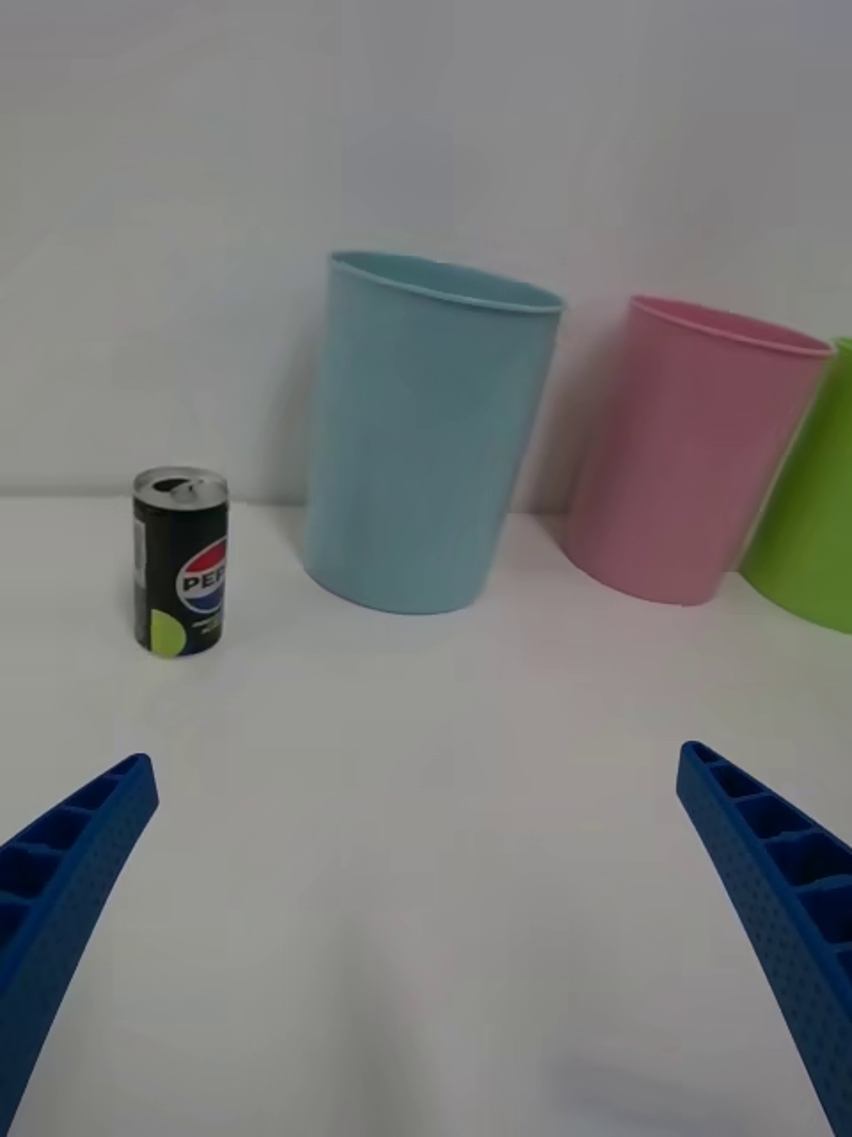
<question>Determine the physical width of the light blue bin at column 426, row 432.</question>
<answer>148 mm</answer>
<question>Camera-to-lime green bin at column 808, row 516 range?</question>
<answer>606 mm</answer>
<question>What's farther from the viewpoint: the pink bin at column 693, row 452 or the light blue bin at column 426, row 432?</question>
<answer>the pink bin</answer>
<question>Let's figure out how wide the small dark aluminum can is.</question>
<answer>50 mm</answer>
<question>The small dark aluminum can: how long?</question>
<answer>112 mm</answer>
